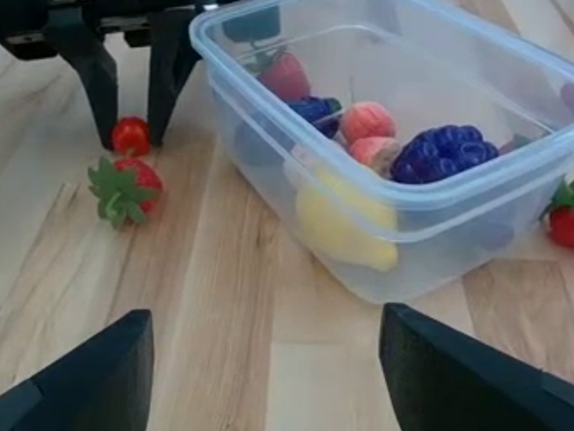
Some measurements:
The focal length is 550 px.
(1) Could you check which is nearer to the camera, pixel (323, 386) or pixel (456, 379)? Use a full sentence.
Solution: Of the two, pixel (323, 386) and pixel (456, 379), the one nearest the camera is pixel (456, 379).
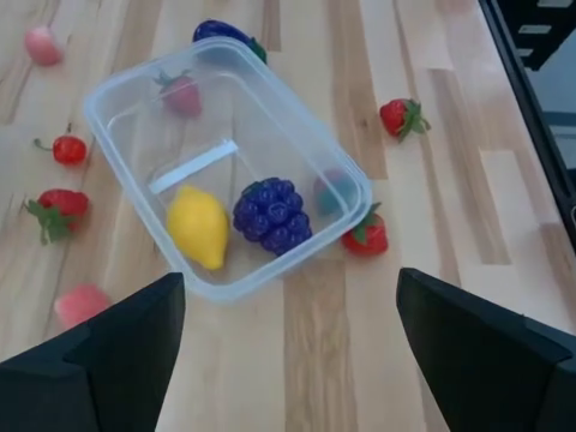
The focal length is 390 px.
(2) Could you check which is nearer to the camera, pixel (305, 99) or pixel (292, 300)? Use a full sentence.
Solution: Of the two, pixel (305, 99) and pixel (292, 300), the one nearest the camera is pixel (292, 300).
